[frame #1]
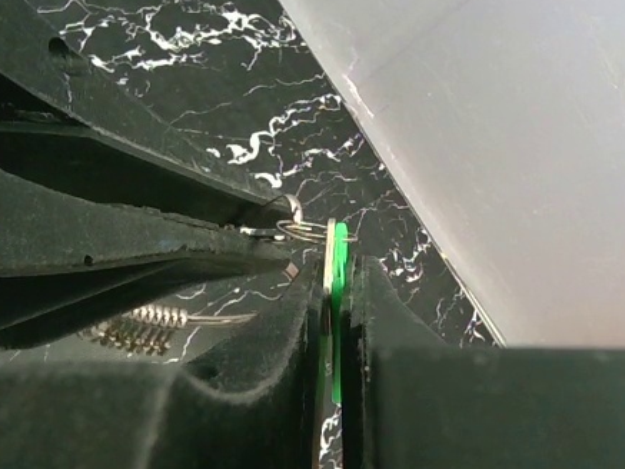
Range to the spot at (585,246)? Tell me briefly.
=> Approximately 25 inches.
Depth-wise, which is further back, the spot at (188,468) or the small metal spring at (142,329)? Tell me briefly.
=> the small metal spring at (142,329)
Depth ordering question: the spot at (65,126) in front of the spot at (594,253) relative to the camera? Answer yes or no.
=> Yes.
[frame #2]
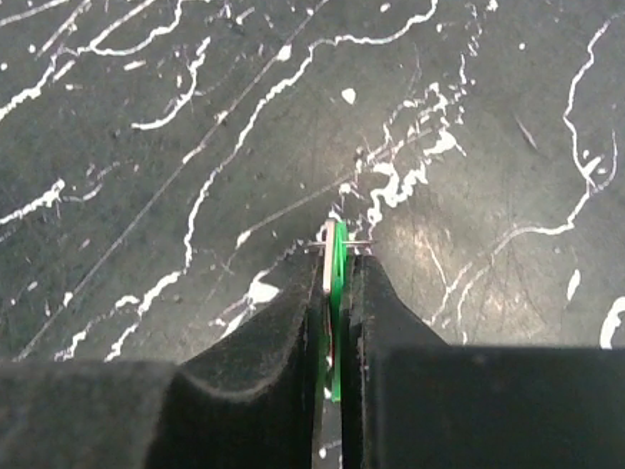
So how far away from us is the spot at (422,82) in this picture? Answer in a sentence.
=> I'd estimate 7 inches.
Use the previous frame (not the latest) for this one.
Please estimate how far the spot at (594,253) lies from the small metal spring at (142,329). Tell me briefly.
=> About 20 inches, straight-line.
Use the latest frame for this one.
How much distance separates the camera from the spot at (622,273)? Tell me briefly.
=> Around 7 inches.
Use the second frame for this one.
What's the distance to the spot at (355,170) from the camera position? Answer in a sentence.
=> I'd estimate 8 inches.
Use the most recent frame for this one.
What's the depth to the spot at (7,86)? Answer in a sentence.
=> The spot at (7,86) sits about 8 inches away.
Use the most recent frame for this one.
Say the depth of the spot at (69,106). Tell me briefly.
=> Roughly 8 inches.
